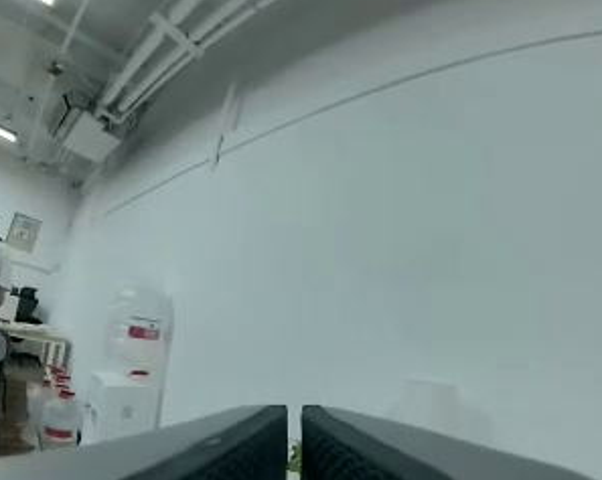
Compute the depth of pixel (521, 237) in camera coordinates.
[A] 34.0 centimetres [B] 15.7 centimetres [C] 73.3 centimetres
C
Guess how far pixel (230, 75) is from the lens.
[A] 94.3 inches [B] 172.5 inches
A
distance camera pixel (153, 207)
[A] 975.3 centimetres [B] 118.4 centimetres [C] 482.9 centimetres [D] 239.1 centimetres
D
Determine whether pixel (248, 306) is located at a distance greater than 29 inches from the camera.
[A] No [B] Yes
B
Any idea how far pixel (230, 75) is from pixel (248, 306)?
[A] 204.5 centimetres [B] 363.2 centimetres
A
